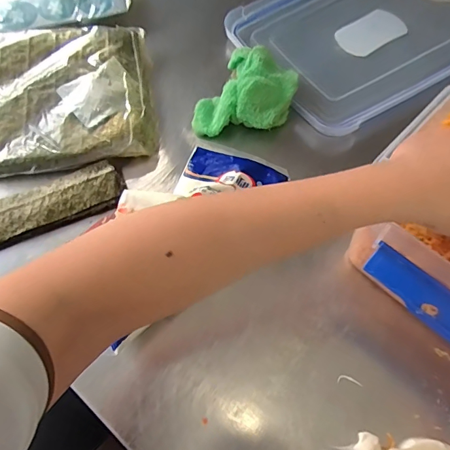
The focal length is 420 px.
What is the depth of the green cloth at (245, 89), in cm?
49.5
